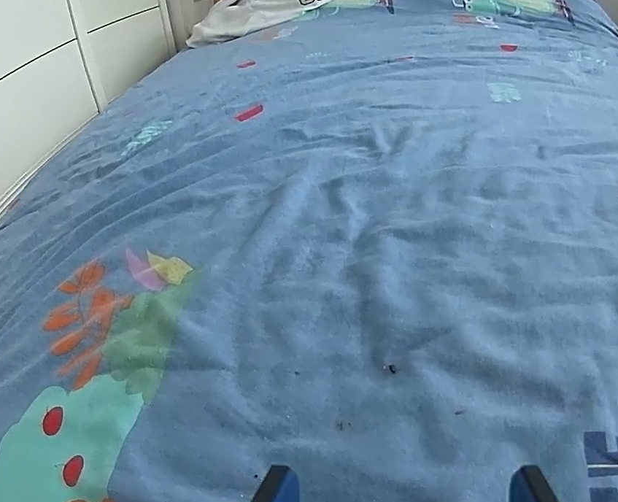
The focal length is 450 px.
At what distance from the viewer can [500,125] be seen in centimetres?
46.2

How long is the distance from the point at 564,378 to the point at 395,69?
1.966 ft

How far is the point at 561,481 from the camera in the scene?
168mm

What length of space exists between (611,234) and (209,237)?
0.327 meters

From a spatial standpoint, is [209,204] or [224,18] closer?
[209,204]

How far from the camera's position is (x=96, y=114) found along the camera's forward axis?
145.1 cm

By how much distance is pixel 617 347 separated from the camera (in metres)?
0.214

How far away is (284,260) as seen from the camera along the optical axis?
1.111ft

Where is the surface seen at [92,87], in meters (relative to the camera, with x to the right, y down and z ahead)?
(-0.796, -0.622, 1.416)

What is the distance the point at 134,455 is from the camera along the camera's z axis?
235 mm

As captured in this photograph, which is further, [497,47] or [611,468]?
[497,47]

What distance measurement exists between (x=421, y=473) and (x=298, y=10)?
145.2cm

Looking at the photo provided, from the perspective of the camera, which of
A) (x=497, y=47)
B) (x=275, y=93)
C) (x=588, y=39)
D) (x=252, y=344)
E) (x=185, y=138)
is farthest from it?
(x=588, y=39)

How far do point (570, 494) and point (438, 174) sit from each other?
29.0 centimetres

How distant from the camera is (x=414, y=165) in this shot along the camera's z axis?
1.334 ft

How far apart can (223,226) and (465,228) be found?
202mm

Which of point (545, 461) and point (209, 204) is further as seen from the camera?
point (209, 204)

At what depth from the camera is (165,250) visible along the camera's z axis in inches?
15.19

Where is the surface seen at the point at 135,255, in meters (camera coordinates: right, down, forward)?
(-0.160, -0.003, 0.392)

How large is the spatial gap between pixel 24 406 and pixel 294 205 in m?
0.284

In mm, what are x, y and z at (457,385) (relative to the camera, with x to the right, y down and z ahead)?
(79, 72, 223)

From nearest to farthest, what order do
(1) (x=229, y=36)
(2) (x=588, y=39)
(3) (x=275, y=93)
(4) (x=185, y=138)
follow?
(4) (x=185, y=138) → (3) (x=275, y=93) → (2) (x=588, y=39) → (1) (x=229, y=36)

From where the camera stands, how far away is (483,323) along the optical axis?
25.1 centimetres
